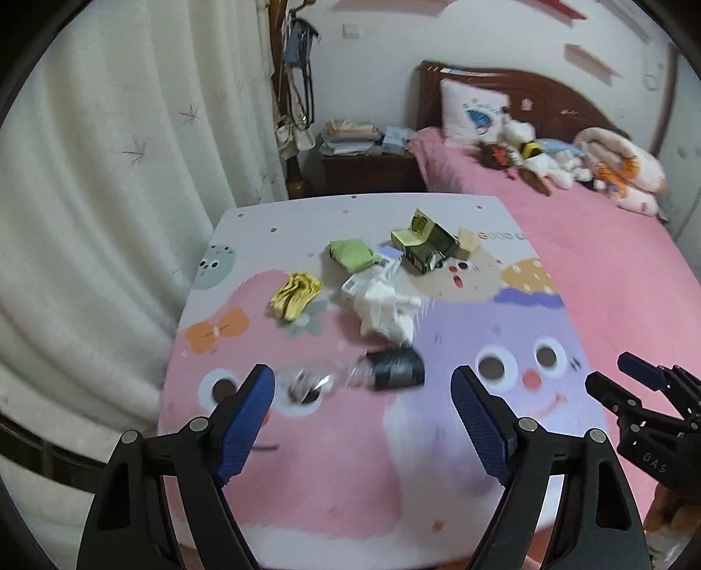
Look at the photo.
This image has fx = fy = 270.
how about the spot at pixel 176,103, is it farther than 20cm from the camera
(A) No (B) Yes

(B) Yes

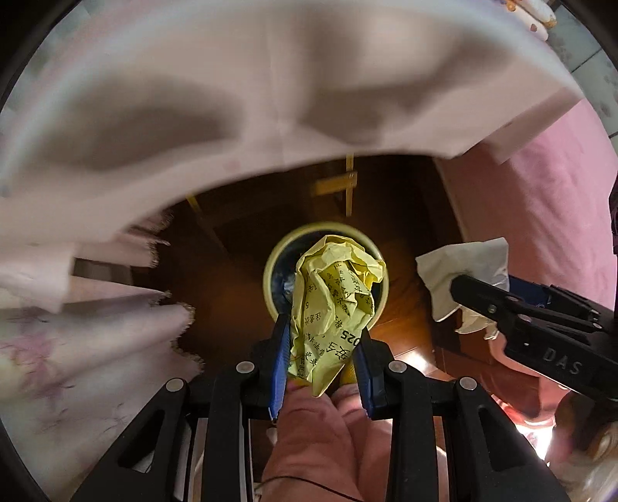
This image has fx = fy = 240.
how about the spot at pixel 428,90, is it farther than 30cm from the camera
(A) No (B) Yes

(A) No

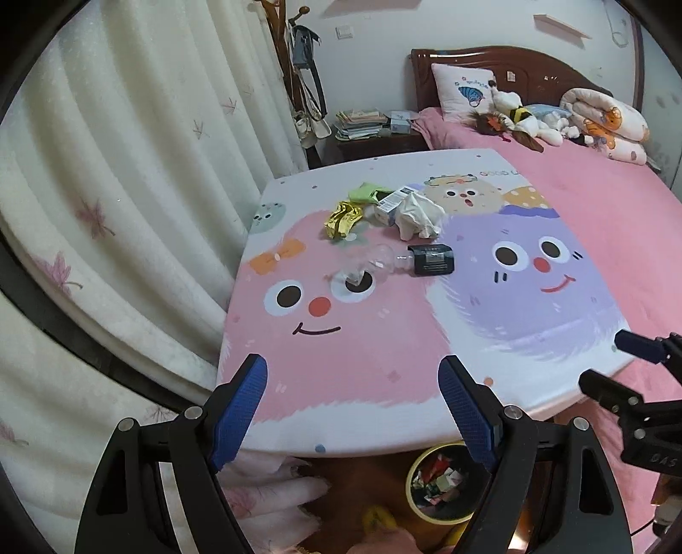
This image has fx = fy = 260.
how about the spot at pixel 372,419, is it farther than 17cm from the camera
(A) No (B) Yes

(B) Yes

